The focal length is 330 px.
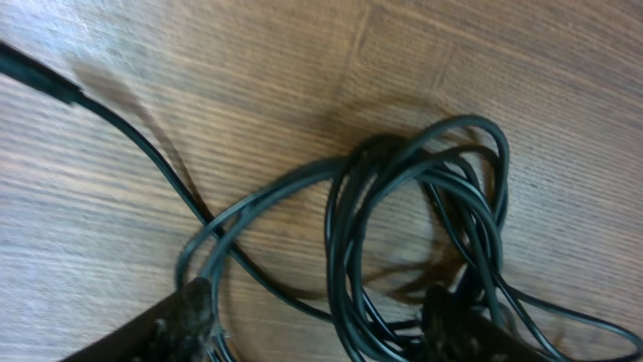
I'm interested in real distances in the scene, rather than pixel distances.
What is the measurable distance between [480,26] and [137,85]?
0.131 m

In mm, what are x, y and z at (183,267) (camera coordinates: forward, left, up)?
(127, 54, -34)

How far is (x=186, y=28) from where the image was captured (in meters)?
0.109

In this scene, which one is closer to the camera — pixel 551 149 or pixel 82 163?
pixel 82 163

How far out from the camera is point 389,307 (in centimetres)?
15.2

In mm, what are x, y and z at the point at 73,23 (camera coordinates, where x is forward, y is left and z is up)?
(102, 79, 50)

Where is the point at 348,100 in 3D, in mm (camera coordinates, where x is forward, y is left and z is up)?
(125, -10, 31)

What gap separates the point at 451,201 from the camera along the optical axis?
0.461ft

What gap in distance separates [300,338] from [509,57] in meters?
0.151

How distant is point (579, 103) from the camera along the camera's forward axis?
146mm

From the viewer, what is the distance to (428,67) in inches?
5.06

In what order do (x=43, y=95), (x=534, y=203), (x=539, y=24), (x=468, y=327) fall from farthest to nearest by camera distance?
(x=534, y=203)
(x=539, y=24)
(x=43, y=95)
(x=468, y=327)

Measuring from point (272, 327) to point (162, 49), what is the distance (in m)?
0.118

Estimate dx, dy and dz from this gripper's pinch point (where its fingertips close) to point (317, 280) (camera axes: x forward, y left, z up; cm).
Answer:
(4.6, 0.1, -0.9)

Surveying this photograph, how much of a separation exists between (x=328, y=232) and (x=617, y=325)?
0.187m

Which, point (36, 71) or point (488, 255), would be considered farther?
point (488, 255)

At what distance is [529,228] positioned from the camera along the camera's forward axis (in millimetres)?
158

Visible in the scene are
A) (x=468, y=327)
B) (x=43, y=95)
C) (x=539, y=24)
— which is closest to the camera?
(x=468, y=327)

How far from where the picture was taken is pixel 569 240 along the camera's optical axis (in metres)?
0.164

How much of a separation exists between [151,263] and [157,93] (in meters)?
0.065

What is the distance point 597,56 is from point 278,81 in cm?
14.0

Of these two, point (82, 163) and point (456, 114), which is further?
point (456, 114)

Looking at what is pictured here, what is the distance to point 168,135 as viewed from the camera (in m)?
0.116

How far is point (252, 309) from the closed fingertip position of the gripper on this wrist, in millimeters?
56

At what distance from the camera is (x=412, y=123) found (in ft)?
0.435

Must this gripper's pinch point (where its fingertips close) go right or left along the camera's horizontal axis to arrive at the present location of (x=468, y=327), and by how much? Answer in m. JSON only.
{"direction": "right", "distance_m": 0.032}

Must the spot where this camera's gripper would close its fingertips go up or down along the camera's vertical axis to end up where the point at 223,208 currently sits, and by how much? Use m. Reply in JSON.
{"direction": "up", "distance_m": 0.023}
